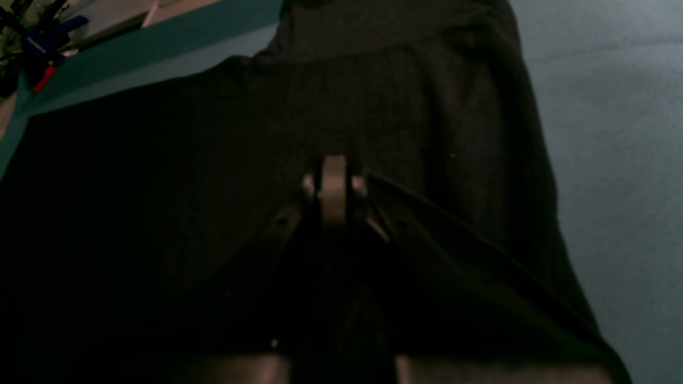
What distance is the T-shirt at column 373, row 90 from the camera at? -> 0.246 metres
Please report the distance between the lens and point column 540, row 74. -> 0.211 metres
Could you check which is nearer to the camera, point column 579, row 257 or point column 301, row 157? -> point column 579, row 257
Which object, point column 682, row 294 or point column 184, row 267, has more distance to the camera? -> point column 184, row 267
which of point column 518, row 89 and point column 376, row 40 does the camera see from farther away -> point column 376, row 40
